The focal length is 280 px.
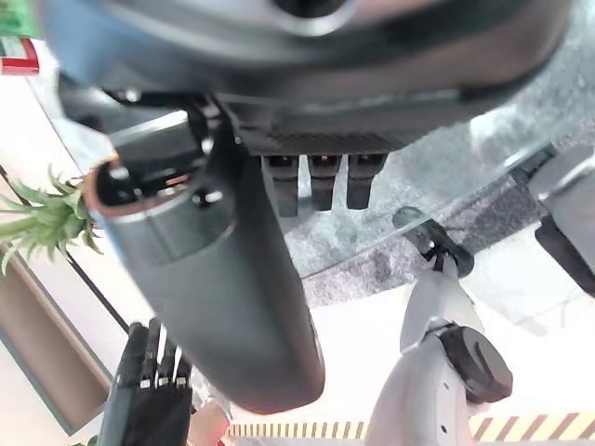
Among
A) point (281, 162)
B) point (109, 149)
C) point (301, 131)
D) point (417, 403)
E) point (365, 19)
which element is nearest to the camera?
point (365, 19)

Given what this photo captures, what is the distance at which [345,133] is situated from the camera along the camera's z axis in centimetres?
6.2

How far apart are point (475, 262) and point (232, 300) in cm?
75.9

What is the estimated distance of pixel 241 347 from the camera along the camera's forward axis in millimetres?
71

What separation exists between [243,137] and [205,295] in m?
0.036

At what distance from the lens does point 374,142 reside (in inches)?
2.67

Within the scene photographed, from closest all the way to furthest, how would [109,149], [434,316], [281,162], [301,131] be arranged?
[301,131], [281,162], [434,316], [109,149]

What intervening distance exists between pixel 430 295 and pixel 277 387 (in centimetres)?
37.6

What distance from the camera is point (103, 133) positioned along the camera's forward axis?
0.051 m

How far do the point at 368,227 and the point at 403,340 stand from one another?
0.519 ft

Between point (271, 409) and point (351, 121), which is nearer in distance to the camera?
point (351, 121)

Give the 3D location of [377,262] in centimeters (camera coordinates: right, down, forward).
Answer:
(23.1, 8.7, 78.1)

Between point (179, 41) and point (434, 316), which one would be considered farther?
point (434, 316)

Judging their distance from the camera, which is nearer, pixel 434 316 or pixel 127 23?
pixel 127 23

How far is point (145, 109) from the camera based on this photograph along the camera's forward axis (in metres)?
0.050

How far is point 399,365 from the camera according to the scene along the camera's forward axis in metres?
0.298

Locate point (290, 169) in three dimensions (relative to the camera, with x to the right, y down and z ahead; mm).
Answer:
(-2, -29, 131)

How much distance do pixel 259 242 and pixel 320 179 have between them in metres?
0.093

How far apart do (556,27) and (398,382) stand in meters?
0.298

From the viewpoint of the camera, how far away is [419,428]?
226 mm

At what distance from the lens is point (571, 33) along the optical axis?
0.178 metres

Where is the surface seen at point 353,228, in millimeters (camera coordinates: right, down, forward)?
(67, -4, 318)

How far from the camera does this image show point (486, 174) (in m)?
0.241
